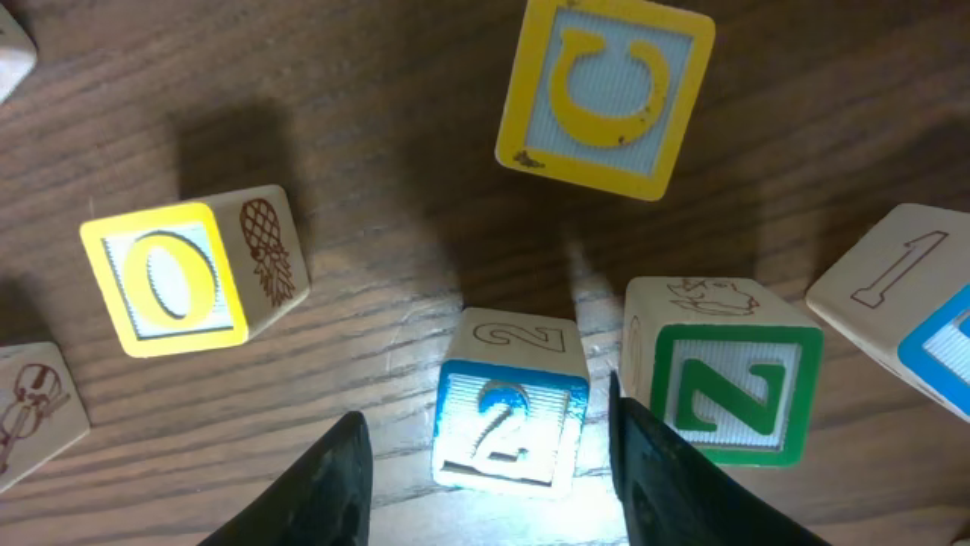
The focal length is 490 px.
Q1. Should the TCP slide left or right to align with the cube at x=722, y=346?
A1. Right.

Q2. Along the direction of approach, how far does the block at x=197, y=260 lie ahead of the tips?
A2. 1.5 cm.

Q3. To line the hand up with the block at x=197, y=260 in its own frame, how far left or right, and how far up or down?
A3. Left: 5.5 cm; up: 3.3 cm.

